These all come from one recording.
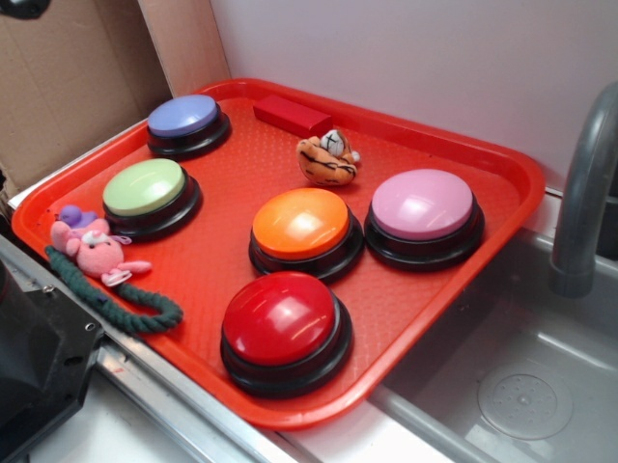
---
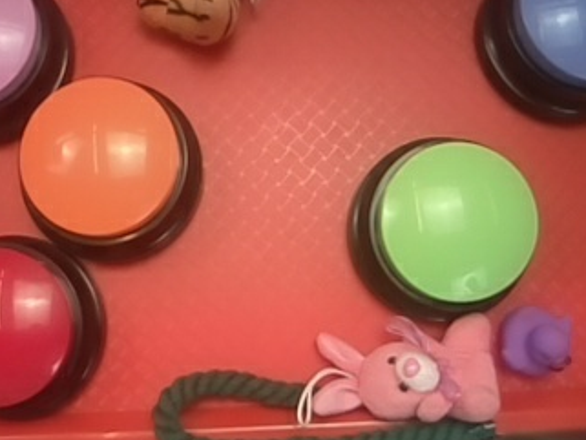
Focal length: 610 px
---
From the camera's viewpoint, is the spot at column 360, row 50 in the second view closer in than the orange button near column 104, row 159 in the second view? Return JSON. {"answer": false}
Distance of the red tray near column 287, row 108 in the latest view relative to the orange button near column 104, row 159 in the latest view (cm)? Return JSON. {"answer_cm": 9.4}
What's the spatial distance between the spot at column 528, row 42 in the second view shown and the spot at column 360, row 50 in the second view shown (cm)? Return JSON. {"answer_cm": 7.8}
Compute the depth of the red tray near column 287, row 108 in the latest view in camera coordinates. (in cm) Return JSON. {"answer_cm": 30.7}
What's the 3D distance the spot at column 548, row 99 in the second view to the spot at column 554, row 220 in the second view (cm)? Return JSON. {"answer_cm": 5.8}
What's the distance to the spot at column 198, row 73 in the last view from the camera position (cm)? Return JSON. {"answer_cm": 30.8}
